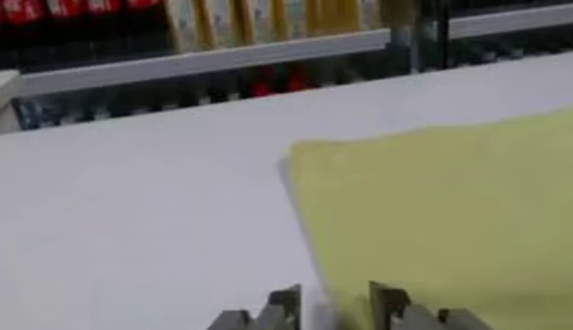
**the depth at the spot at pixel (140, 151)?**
424 millimeters

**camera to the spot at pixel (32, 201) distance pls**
367 millimeters

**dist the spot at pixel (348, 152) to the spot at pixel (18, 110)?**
1041 millimeters

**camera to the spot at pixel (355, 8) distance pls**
998 millimeters

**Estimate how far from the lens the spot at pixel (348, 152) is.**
374 millimeters

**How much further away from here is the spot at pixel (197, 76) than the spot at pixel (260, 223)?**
854 millimeters

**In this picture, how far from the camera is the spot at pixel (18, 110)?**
1168 millimeters

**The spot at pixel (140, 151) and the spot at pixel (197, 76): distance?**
769 millimeters

